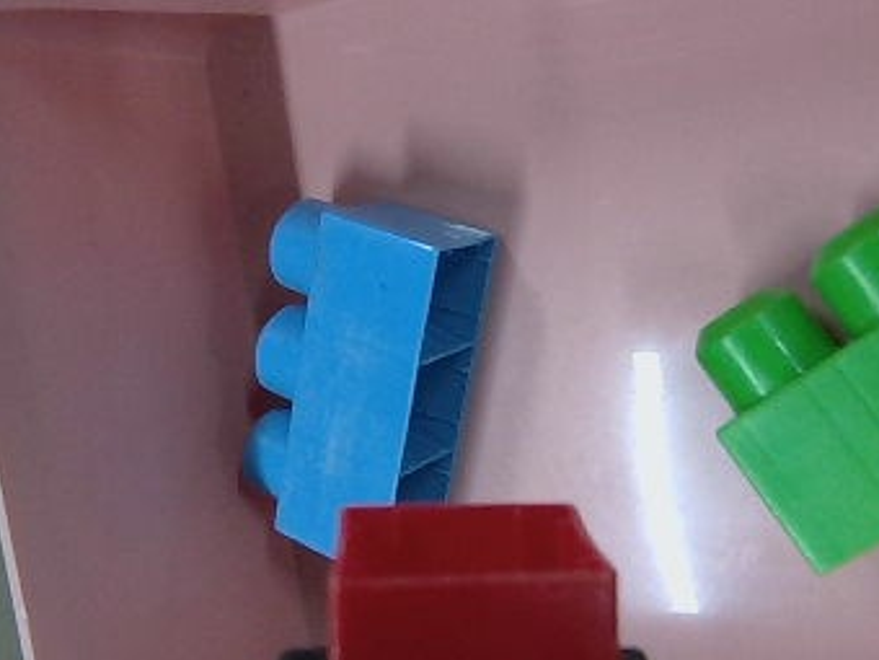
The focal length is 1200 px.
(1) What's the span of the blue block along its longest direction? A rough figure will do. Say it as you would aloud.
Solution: Ten centimetres.
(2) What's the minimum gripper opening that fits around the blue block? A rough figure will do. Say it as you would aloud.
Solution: Six centimetres.
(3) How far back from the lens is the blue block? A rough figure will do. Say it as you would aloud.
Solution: Thirty-two centimetres.
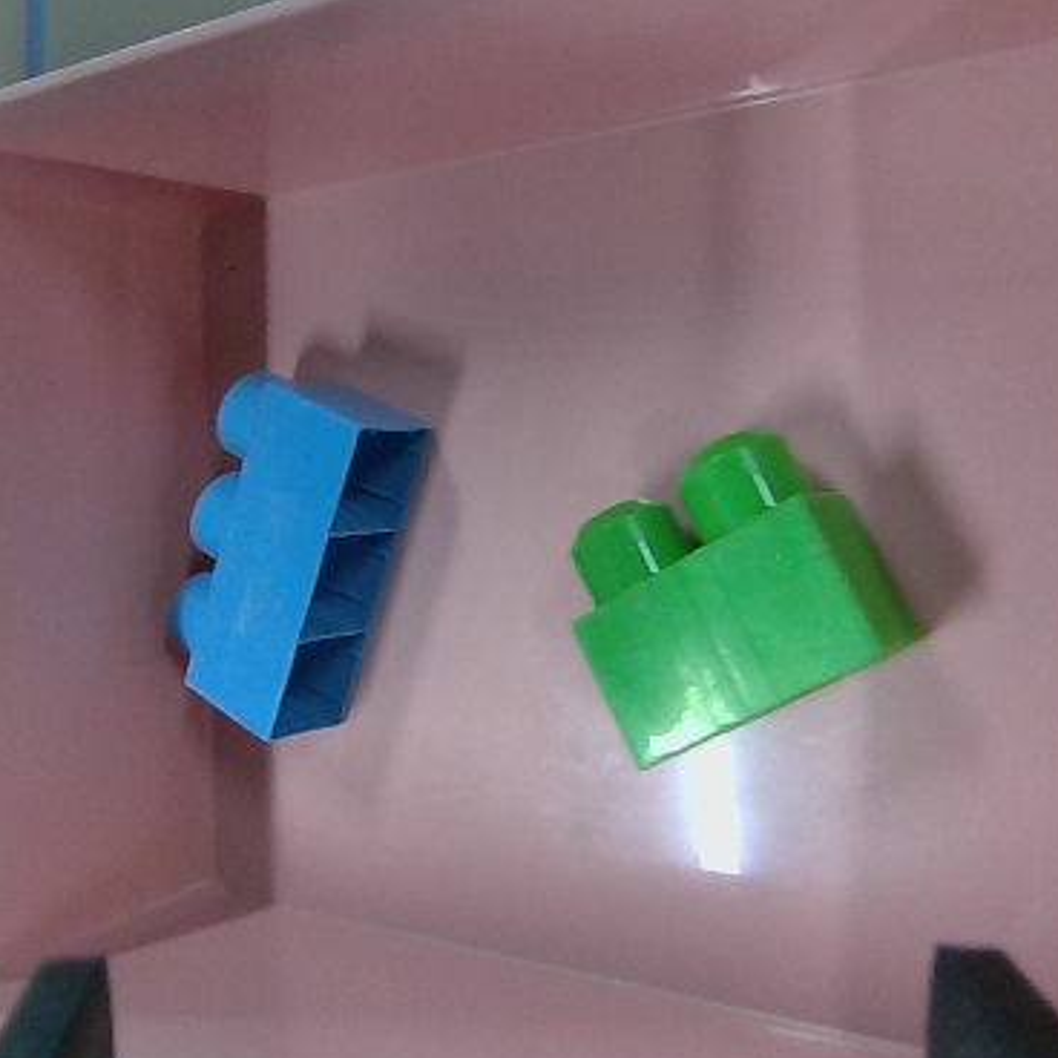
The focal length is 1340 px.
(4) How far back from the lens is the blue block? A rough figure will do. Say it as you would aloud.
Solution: Thirty-seven centimetres.
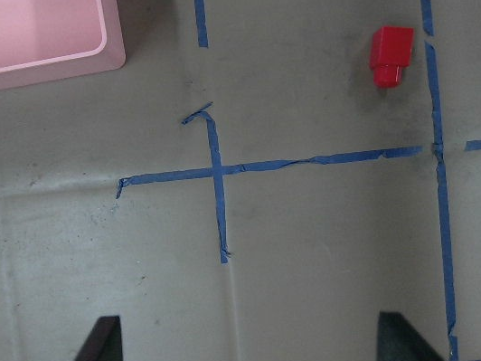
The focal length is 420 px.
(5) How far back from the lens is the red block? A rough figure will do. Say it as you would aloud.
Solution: Forty-one centimetres.
